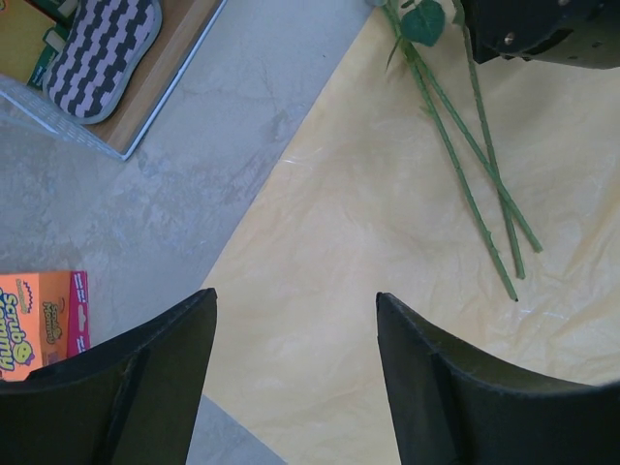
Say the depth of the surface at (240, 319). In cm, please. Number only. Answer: 36.7
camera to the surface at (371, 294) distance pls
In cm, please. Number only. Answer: 34.7
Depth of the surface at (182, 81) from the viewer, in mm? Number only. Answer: 388
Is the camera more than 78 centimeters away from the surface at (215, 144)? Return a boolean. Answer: False
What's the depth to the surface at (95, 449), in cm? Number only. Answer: 6.6
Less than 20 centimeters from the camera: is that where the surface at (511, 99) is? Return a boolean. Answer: False
